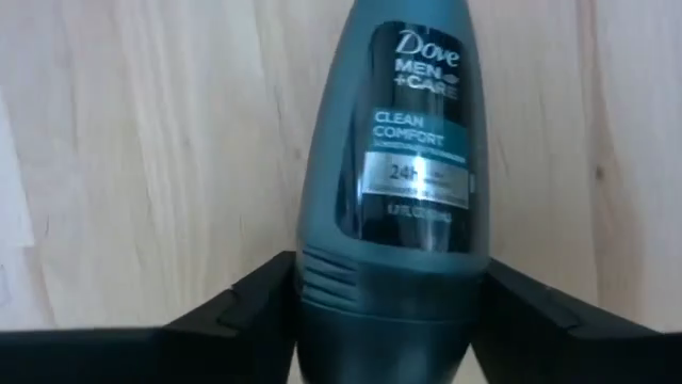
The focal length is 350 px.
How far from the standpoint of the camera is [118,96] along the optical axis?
5.03 inches

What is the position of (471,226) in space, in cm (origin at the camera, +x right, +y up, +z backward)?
(3.0, -0.7, -8.1)

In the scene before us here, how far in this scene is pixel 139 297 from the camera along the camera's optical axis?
0.450ft

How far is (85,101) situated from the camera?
0.129 metres

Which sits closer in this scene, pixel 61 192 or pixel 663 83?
pixel 663 83

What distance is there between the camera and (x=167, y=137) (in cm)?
12.8

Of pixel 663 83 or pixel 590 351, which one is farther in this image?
pixel 663 83

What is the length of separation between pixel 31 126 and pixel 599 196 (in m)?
0.211

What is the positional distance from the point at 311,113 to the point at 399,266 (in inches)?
2.76

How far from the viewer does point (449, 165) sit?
0.078 m

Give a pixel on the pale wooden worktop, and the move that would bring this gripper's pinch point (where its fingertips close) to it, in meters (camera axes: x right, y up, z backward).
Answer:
[140, 160], offset (-0.087, 0.033, -0.021)

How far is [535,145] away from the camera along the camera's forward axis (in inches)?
4.66

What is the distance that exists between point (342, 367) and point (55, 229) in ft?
0.432

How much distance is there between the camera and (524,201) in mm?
121

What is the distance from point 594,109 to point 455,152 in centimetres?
7.2

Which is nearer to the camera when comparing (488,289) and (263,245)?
(488,289)

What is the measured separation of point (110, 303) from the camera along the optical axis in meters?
0.138

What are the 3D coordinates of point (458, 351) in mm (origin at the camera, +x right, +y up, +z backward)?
(27, -36, -81)
